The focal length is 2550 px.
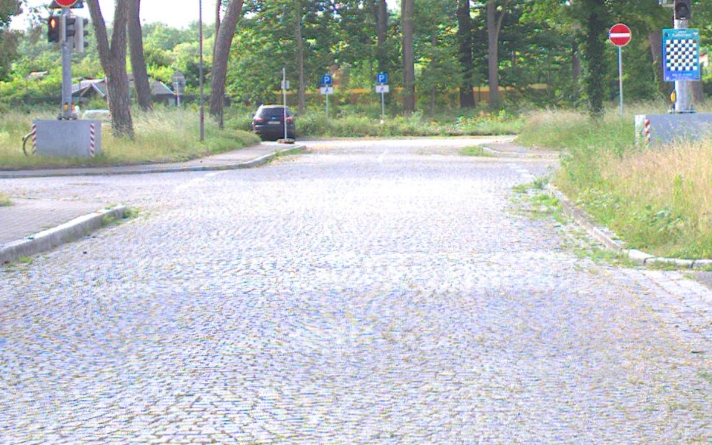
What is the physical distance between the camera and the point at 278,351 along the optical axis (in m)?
14.9

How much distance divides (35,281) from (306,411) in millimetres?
9815

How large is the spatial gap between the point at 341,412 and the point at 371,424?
23.1 inches

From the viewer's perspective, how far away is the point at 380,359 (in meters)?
14.6

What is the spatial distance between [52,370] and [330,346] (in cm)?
177

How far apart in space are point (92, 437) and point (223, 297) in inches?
301

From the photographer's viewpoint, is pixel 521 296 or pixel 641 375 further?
pixel 521 296

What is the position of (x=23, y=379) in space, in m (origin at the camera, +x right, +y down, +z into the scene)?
(-1.82, 0.85, 14.04)

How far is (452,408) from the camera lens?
12.4 m

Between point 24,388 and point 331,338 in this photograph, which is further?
point 331,338

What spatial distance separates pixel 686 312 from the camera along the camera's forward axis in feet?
59.6

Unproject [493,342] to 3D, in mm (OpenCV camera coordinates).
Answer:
(839, 728, 15493)

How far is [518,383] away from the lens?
1342cm

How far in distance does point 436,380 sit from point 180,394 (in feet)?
4.80

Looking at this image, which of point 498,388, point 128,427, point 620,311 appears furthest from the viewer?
point 620,311

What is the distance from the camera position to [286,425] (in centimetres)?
1178

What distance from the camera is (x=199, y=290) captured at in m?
19.8

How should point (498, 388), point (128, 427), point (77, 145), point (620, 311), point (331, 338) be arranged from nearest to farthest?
point (128, 427)
point (498, 388)
point (331, 338)
point (620, 311)
point (77, 145)

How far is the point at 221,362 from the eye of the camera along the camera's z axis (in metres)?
14.5

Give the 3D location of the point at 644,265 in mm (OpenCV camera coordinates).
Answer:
(2661, 395, 23456)

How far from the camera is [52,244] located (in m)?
26.7

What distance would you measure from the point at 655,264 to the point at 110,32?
36.9 meters

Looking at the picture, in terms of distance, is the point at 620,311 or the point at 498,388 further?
the point at 620,311
